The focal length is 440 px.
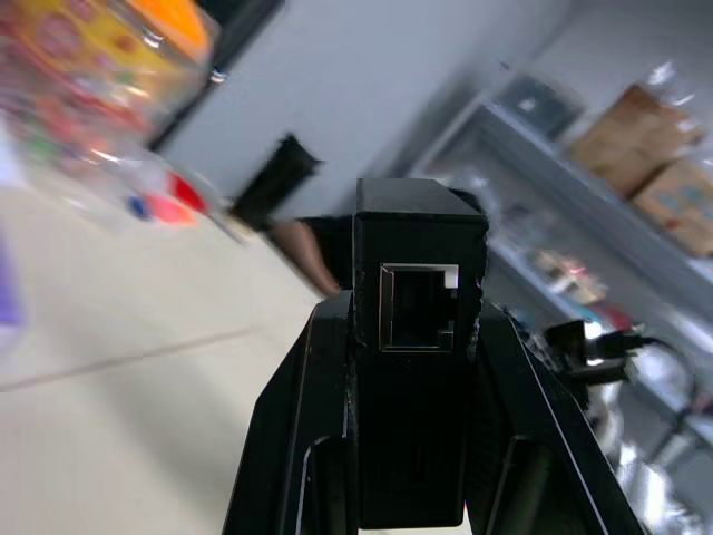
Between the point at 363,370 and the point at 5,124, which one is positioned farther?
the point at 5,124

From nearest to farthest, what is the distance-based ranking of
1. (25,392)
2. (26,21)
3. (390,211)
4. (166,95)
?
1. (390,211)
2. (25,392)
3. (26,21)
4. (166,95)

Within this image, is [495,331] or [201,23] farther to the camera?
[201,23]

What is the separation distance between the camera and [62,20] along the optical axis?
0.355 m

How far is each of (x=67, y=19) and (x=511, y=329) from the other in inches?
17.42

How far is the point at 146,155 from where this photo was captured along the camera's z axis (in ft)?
1.703

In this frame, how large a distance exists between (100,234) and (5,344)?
0.606 feet

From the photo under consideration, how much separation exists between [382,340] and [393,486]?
27mm

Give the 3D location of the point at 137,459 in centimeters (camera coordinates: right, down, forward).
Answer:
(-11.7, 9.9, 23.1)

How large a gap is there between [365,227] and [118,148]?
0.485 metres

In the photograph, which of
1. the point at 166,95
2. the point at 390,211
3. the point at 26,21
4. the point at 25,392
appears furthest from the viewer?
the point at 166,95

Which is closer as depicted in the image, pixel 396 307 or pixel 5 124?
pixel 396 307

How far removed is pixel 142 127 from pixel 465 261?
0.486 m

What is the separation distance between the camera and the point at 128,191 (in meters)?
0.494

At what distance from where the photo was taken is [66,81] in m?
0.375

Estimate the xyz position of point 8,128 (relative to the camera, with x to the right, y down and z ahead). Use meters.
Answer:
(-0.299, -0.123, 0.369)

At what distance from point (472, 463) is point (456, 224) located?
0.041m

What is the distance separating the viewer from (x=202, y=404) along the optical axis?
0.310 metres

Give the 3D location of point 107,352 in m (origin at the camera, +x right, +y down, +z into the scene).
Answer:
(-0.160, 0.051, 0.278)

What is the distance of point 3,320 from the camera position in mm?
233

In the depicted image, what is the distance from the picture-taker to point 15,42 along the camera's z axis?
0.353 metres

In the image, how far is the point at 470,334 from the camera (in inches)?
2.80

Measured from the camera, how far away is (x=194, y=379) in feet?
1.067
